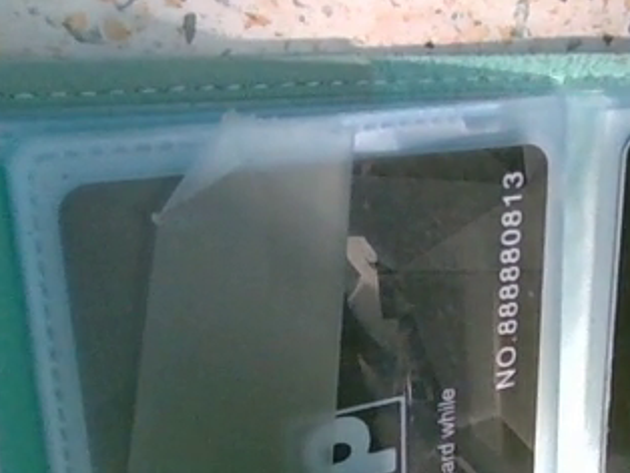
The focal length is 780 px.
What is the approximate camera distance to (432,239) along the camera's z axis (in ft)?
0.285

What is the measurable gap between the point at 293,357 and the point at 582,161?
4.3cm

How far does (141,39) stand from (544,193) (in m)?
0.049

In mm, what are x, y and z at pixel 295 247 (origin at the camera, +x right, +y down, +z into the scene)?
(-2, 1, 82)

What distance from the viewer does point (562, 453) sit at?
0.101m

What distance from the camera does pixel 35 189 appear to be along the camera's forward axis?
7.6 cm

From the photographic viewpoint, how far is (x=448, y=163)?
0.086m

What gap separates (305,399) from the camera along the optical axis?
0.085 metres

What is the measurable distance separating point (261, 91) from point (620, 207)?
0.157 feet

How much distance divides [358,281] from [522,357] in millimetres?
25

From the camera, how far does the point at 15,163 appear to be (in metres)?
0.076

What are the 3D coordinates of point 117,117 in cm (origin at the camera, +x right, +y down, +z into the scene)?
(-2.0, -1.2, 8.0)

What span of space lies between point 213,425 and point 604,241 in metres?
0.054

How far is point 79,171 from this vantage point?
0.251 ft

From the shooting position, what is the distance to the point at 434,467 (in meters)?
0.093

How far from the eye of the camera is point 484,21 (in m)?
0.097

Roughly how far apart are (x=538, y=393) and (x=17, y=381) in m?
0.061

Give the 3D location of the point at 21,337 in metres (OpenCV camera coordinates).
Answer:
(-0.029, 0.010, 0.079)
